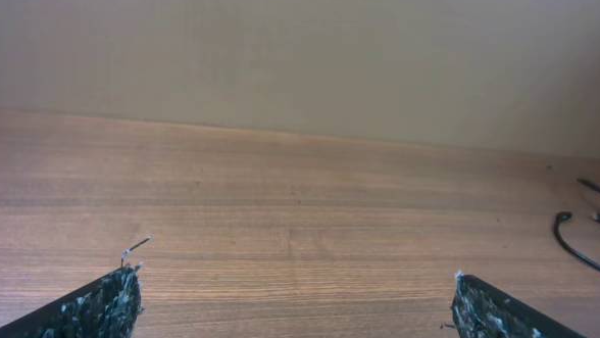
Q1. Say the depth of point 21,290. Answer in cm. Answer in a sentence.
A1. In this image, the depth of point 21,290 is roughly 26.9 cm.

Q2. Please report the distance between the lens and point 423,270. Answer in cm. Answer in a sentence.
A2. In this image, the depth of point 423,270 is roughly 36.4 cm.

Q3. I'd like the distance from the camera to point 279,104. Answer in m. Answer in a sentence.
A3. From where the picture was taken, point 279,104 is about 0.615 m away.

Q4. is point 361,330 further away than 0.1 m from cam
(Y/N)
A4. Y

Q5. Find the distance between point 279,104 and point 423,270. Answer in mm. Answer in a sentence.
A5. Taking depth into account, point 279,104 and point 423,270 are 384 mm apart.

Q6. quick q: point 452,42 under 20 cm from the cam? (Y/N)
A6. N

